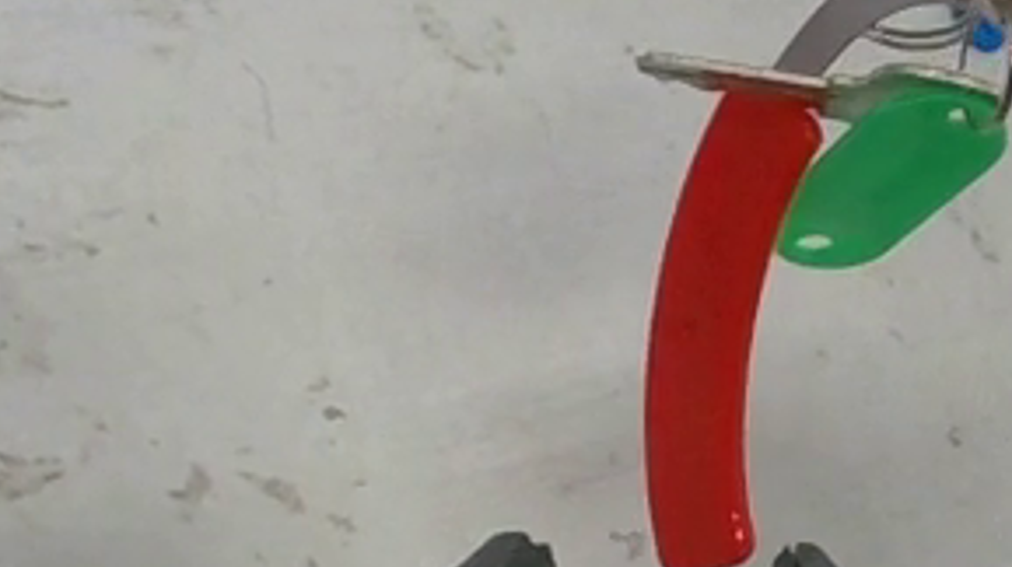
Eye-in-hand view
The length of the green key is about 3.5 cm.
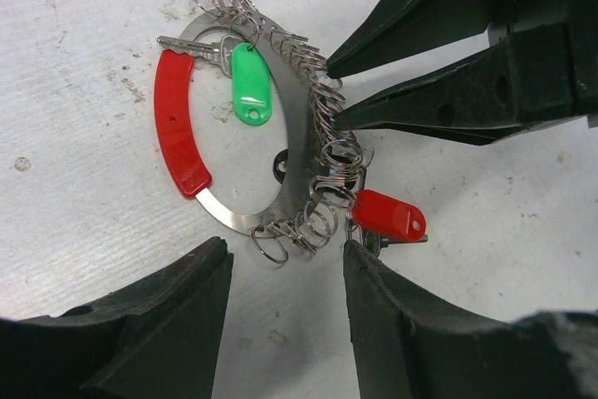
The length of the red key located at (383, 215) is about 4.2 cm.
